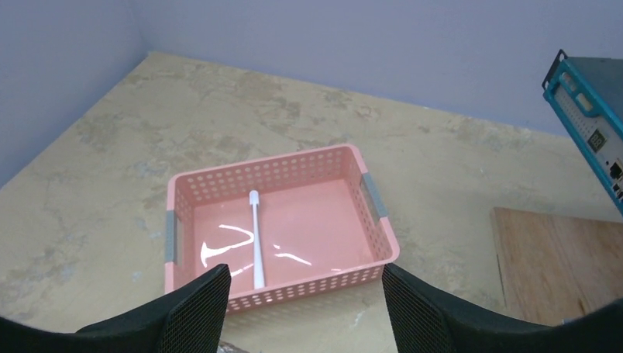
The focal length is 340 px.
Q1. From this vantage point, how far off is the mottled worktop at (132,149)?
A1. 26.0 inches

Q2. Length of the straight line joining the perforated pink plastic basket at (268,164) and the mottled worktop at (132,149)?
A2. 12.3 inches

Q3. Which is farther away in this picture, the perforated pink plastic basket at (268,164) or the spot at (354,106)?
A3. The spot at (354,106)

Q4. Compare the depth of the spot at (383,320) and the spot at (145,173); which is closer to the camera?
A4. The spot at (383,320)

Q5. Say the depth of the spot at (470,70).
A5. 25.1 inches

